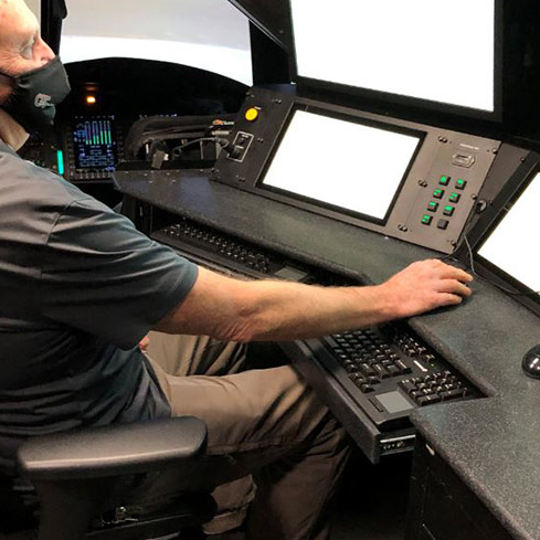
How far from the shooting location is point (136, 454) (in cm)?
114

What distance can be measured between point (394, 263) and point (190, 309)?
543mm

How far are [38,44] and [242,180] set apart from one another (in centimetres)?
82

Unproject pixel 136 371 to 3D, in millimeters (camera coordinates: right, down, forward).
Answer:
(-227, 172, 1433)

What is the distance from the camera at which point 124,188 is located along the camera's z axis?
2150mm

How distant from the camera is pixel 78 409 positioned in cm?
130

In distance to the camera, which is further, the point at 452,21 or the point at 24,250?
the point at 452,21

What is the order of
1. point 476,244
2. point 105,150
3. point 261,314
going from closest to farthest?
point 261,314 → point 476,244 → point 105,150

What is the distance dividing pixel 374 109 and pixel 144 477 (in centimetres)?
102

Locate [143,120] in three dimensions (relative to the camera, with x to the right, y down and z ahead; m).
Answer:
(-0.36, -0.43, 2.41)

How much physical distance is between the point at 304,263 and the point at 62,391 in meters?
0.65

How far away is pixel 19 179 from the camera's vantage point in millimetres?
1169

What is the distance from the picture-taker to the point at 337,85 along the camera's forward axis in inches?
78.5

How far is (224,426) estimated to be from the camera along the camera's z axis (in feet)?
4.84

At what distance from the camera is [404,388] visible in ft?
4.26

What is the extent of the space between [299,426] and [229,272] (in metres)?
0.39

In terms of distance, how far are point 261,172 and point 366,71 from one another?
1.16 feet

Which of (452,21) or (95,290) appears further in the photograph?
(452,21)

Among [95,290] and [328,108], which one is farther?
[328,108]

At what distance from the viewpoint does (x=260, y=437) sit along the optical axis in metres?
1.51

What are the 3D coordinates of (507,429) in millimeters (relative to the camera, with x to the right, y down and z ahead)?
(320, 214, 1132)

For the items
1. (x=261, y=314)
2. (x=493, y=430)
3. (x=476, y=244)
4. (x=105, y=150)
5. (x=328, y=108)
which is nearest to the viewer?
(x=493, y=430)

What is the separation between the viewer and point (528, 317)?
4.78 feet
